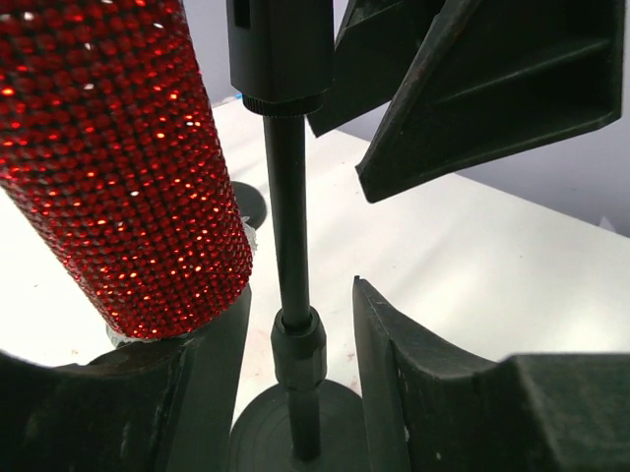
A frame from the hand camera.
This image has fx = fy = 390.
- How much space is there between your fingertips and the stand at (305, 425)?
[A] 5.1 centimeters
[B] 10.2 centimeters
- [B]
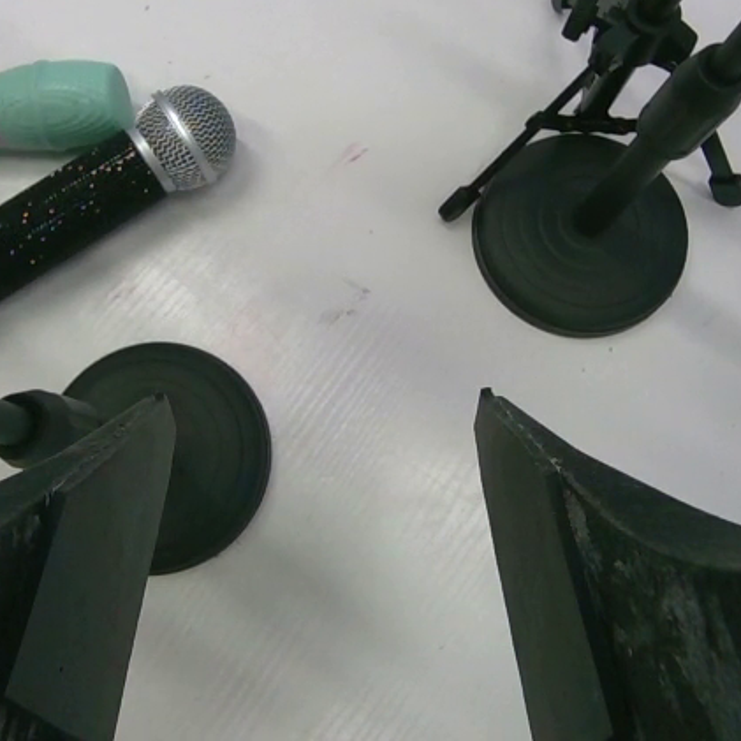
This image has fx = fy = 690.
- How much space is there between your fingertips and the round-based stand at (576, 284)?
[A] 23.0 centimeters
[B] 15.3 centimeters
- [A]
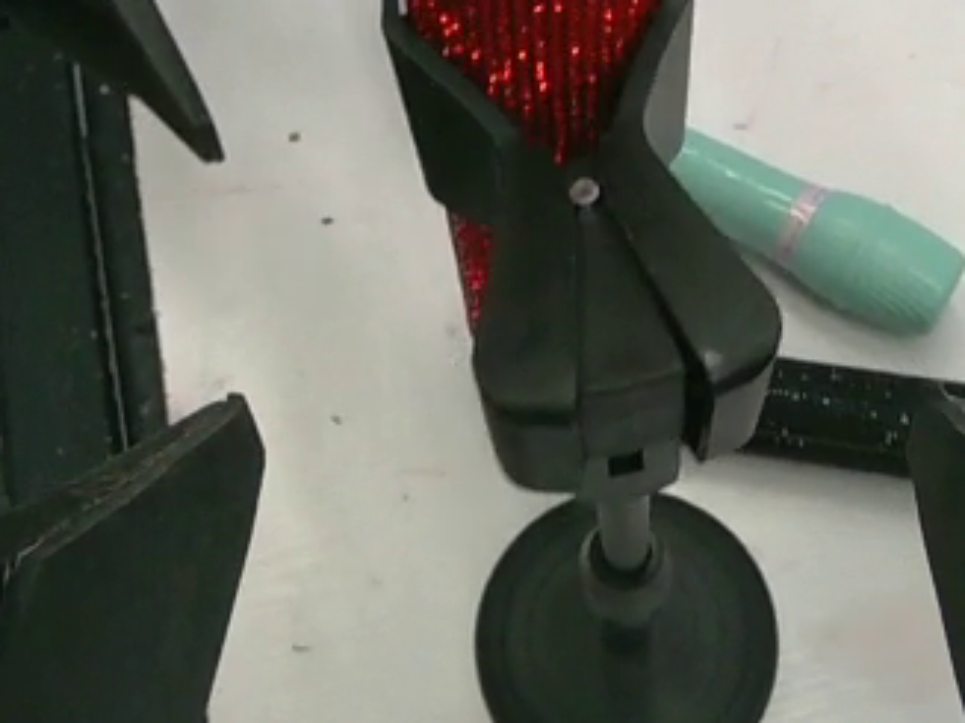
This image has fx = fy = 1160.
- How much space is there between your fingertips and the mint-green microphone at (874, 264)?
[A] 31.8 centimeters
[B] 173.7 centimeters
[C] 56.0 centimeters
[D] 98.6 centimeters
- [A]
